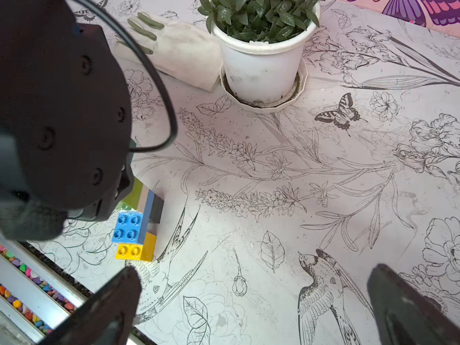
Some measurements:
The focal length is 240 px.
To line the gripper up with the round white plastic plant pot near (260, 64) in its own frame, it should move 8 mm to the right and 28 mm up.
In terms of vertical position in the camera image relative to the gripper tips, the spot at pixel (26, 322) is further down.
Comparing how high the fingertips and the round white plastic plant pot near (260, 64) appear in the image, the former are lower.
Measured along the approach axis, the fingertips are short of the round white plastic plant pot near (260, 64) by 297 mm.
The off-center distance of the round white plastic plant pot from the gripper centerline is 8 mm to the right.
